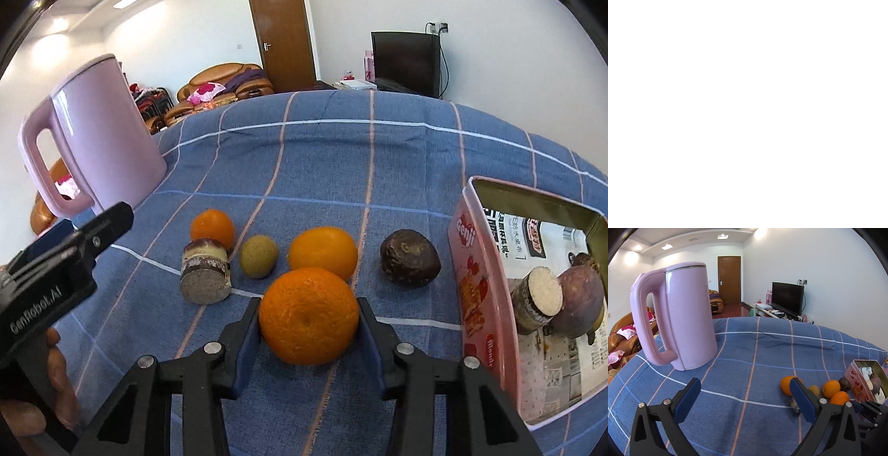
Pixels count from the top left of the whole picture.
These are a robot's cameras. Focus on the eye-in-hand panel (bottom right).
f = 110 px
Looking through the camera, pixel x=674, y=286 is about 0.123 meters away.
Looking through the camera, the tall pink kettle @ x=681, y=319 is about 0.158 meters away.
Looking through the camera, pixel x=782, y=385 is about 0.165 meters away.
